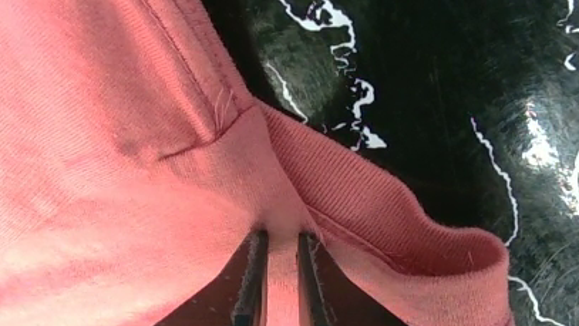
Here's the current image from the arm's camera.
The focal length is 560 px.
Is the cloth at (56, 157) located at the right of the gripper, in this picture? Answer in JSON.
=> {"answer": false}
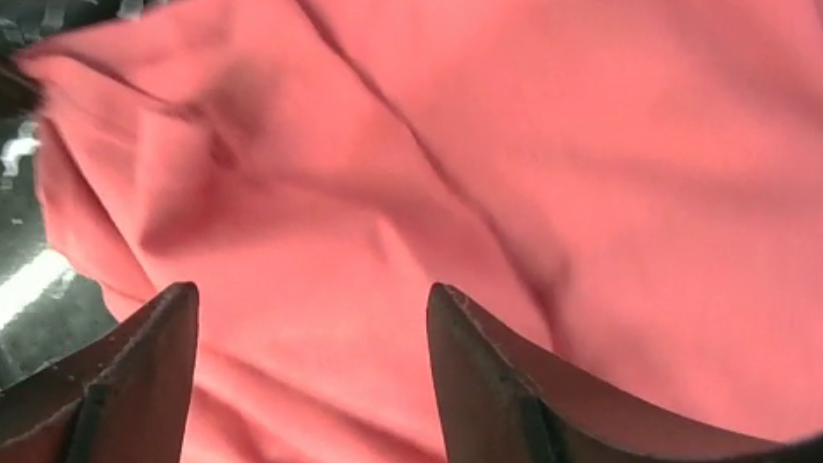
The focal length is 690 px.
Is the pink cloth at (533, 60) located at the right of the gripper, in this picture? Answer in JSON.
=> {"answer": true}
